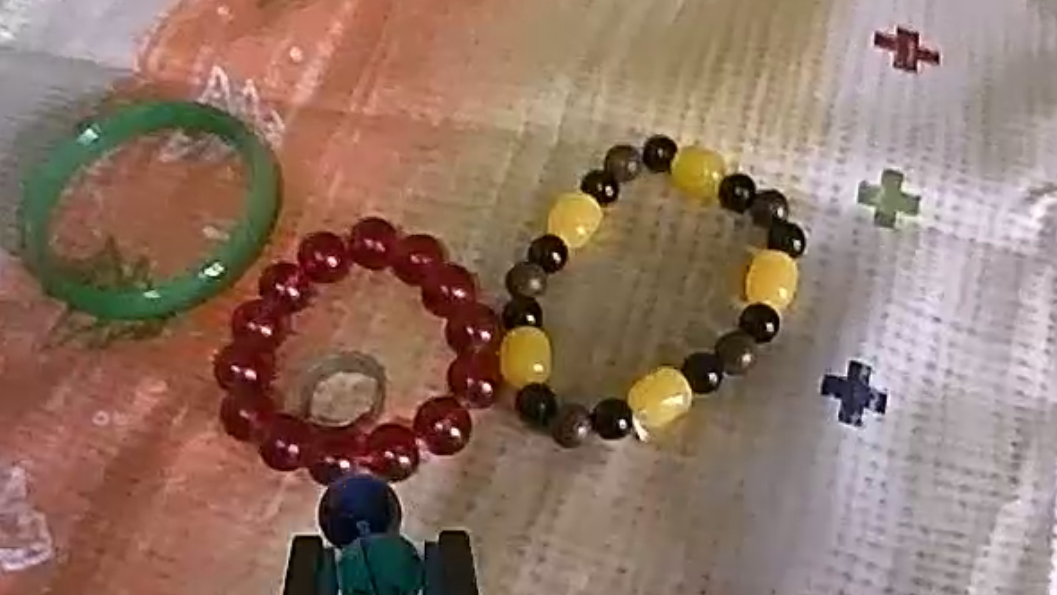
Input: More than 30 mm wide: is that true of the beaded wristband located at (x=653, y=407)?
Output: yes
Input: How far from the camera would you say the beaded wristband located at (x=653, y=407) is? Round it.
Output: 9 in
